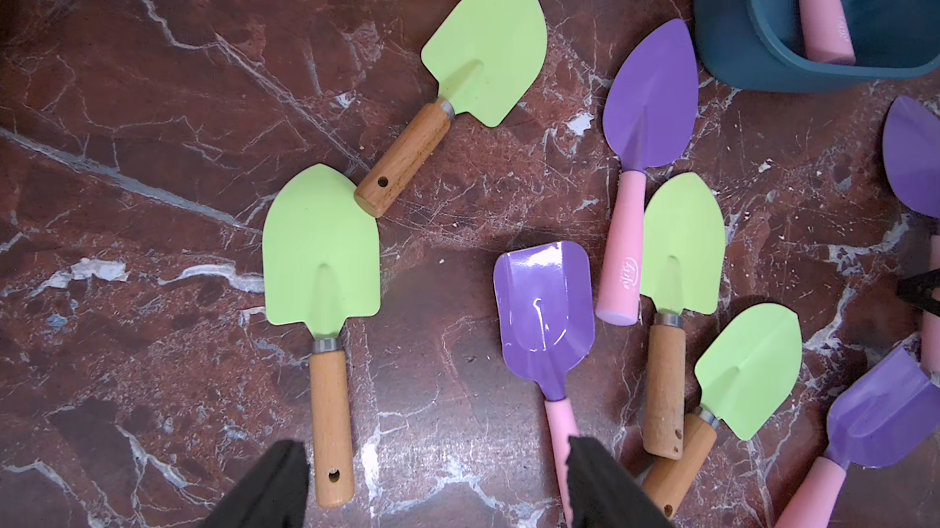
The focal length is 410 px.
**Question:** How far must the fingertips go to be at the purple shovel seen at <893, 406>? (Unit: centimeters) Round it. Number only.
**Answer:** 44

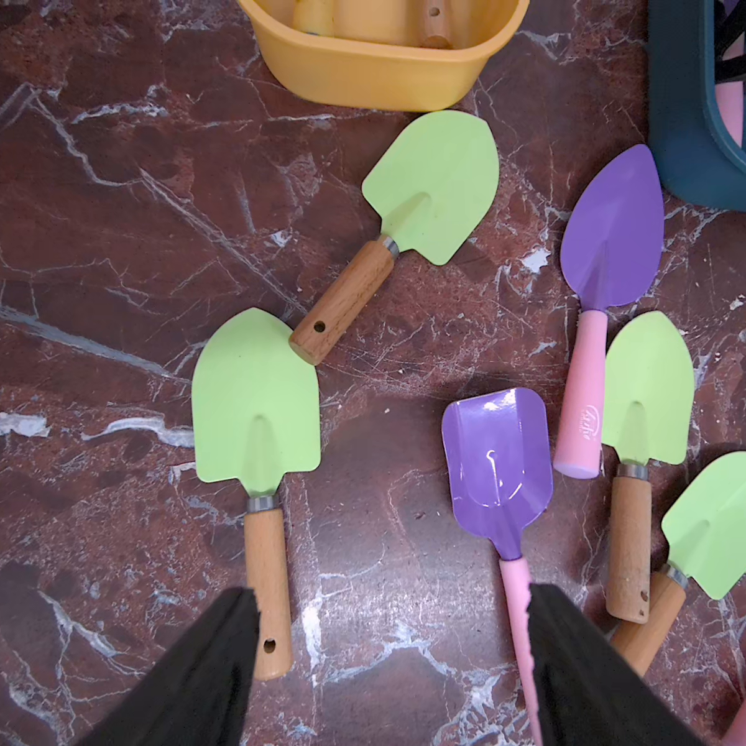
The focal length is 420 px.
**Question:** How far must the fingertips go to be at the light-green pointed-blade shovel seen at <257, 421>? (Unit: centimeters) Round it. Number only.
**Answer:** 18

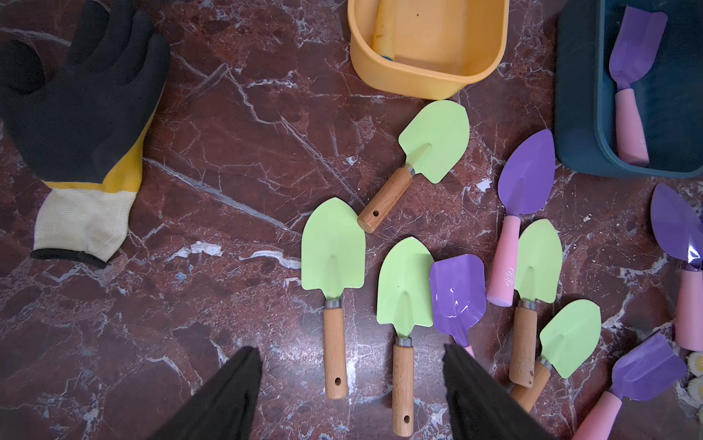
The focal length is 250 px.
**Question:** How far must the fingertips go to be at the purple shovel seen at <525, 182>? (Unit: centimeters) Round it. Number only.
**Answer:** 33

